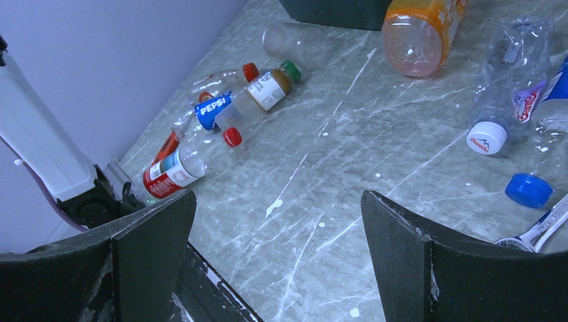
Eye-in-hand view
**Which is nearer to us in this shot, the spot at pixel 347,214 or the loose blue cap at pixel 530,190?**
loose blue cap at pixel 530,190

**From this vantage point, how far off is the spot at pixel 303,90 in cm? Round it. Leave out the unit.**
52

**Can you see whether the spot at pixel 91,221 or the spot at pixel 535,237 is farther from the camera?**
spot at pixel 91,221

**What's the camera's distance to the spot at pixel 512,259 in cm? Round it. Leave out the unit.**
5

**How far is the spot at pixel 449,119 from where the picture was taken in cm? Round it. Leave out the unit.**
36

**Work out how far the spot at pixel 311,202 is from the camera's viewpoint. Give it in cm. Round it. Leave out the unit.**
39

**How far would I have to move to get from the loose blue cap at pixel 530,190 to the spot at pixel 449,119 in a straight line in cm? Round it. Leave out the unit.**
13

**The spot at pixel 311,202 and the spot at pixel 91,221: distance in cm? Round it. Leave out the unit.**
34

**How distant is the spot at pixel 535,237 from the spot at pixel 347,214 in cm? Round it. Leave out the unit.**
18

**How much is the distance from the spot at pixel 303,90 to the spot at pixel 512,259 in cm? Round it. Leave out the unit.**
49

